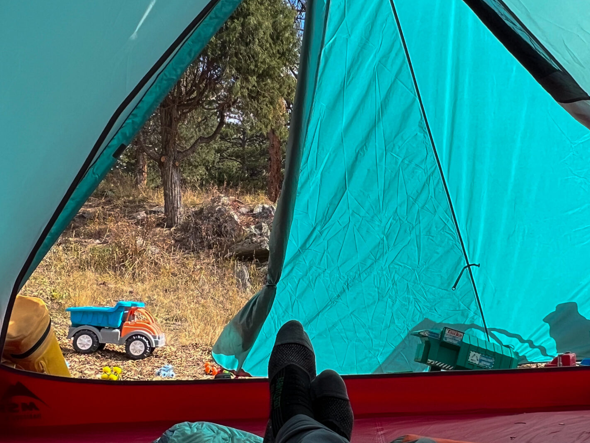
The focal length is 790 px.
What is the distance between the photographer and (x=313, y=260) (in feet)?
9.64

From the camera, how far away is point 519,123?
2.83m

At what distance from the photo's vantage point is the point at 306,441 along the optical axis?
4.48ft

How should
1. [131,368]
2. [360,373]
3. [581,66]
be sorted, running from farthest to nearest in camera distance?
[131,368]
[360,373]
[581,66]

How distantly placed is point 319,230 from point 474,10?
3.42 ft

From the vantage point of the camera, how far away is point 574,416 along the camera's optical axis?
7.44ft

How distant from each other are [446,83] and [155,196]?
491cm

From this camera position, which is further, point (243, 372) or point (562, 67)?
point (243, 372)

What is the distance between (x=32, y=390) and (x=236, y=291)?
13.2 feet

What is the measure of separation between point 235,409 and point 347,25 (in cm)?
141

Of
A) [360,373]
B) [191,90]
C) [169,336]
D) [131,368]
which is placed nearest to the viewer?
[360,373]

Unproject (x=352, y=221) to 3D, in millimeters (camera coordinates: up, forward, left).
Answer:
(-1, 2945, -216)

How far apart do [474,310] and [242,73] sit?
163 inches

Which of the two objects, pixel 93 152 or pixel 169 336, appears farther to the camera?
pixel 169 336

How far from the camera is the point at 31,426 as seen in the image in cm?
244

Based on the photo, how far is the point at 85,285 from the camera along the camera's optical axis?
21.4 ft

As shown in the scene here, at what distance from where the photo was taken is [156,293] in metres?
6.45

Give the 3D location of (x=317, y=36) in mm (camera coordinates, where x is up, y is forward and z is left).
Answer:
(660, 2815, -84)

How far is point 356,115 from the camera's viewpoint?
2925mm

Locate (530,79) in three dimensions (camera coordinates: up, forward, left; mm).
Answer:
(512, 2790, -852)

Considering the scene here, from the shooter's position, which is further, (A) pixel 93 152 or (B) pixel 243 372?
(B) pixel 243 372

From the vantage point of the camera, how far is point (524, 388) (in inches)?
96.8

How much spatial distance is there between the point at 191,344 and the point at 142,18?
152 inches
